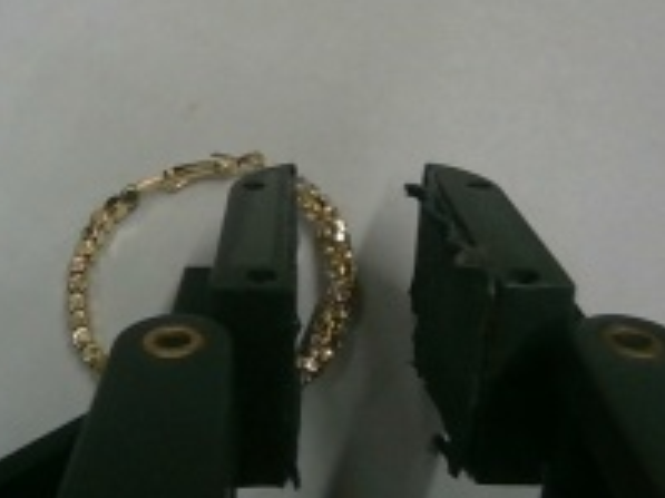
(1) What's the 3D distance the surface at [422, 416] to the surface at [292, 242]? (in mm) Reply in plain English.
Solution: The Euclidean distance from the surface at [422, 416] to the surface at [292, 242] measures 38 mm.
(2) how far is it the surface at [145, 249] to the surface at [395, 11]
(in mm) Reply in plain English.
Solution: The distance of the surface at [145, 249] from the surface at [395, 11] is about 65 mm.
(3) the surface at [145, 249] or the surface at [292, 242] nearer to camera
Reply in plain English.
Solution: Looking at the surface at [145, 249] and the surface at [292, 242], the camera sits closer to the surface at [292, 242].
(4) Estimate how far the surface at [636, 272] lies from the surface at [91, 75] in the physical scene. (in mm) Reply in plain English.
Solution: The vector from the surface at [91, 75] to the surface at [636, 272] has a length of 98 mm.
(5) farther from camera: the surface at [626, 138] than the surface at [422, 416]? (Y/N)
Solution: Y
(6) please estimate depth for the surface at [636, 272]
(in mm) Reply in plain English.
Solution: The surface at [636, 272] has a depth from the camera of 116 mm.
